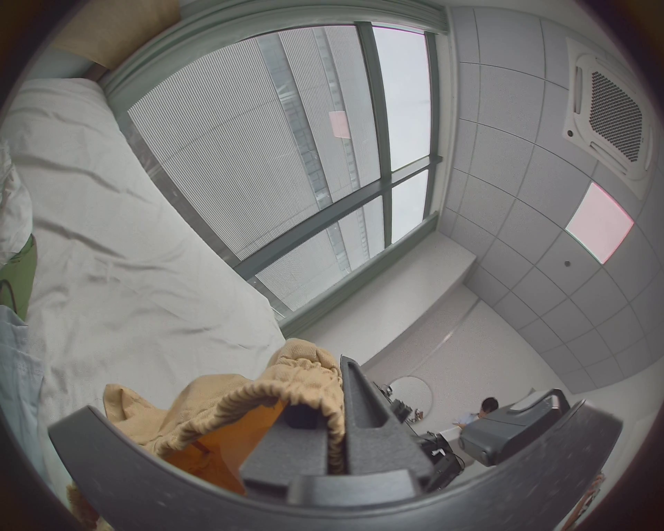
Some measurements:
distance from camera to point <211, 313> (m):
0.63
Euclidean point <287, 216>–point <337, 350> (m):
1.57
measured depth of point <444, 261> (m):
2.30
real distance point <387, 165> to point <197, 270> (m):
1.79
